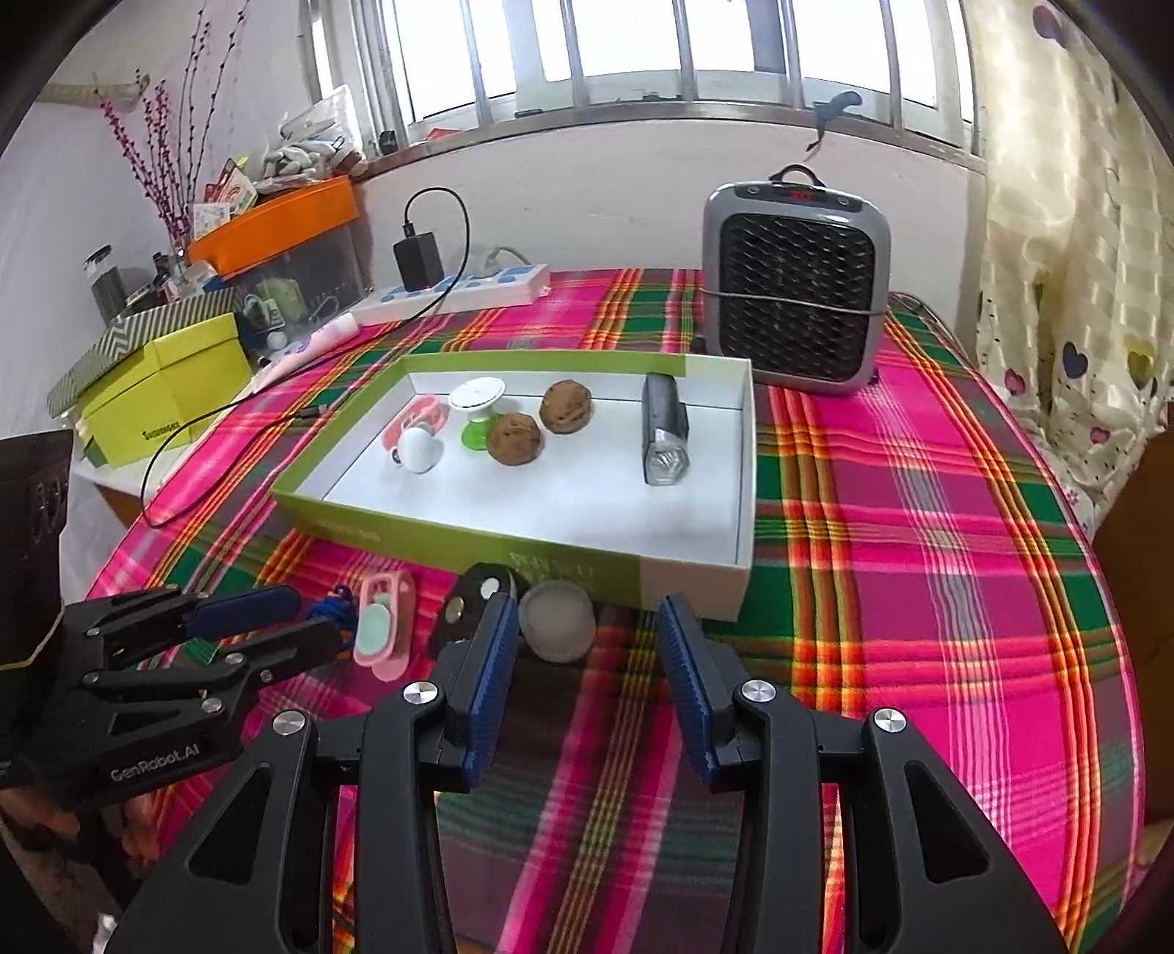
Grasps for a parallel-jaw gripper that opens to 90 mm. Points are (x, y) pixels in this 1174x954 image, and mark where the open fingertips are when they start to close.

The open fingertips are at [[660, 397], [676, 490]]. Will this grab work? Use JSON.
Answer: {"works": false, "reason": "blocked"}

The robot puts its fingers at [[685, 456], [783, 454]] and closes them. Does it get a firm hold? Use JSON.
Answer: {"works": false, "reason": "finger_hits_object"}

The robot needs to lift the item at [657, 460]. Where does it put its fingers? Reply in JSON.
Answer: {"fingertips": [[627, 438], [707, 437]]}

